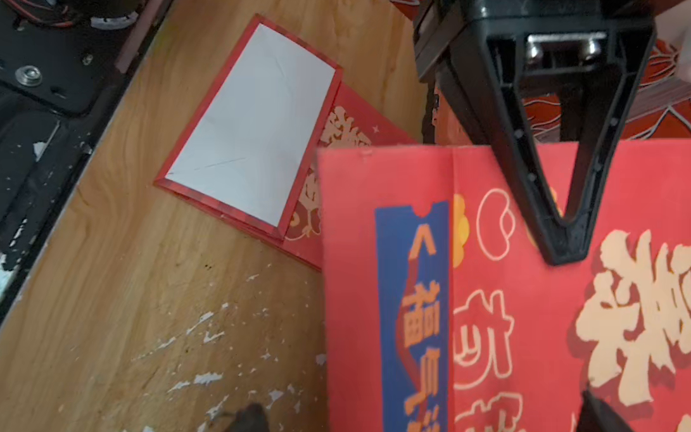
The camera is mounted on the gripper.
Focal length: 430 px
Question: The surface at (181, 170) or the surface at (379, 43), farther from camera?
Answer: surface at (379, 43)

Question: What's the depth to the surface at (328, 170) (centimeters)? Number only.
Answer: 9.8

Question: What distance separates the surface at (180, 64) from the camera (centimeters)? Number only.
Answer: 41.4

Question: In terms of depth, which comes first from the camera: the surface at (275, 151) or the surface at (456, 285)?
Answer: surface at (456, 285)

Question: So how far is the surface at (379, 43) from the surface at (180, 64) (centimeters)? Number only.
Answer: 28.7

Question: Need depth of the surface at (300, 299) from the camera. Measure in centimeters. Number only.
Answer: 42.9

